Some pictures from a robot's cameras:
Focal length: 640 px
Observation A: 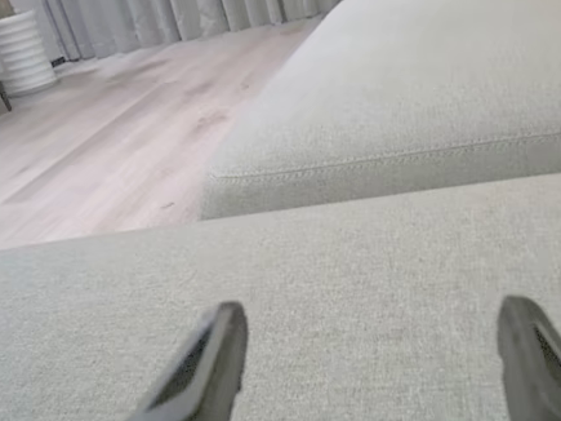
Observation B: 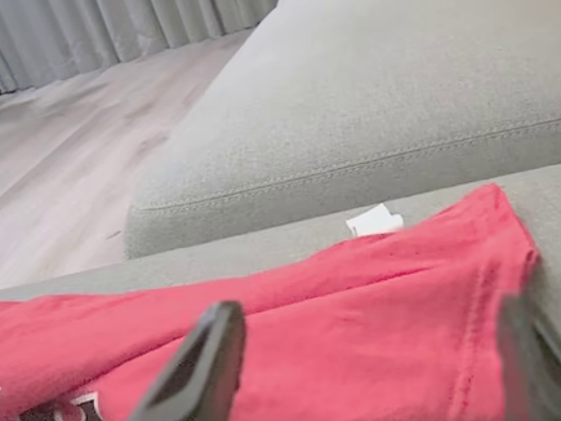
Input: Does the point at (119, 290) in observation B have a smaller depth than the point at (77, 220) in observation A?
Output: Yep
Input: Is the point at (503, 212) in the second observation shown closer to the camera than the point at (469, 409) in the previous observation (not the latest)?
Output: Nope
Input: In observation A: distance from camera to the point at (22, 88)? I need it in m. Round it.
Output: Approx. 3.4 metres
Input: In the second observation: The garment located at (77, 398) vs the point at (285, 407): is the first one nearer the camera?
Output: Nope
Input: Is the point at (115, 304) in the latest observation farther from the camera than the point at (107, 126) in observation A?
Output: Nope
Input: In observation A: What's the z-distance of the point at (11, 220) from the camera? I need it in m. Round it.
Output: Approx. 1.8 metres
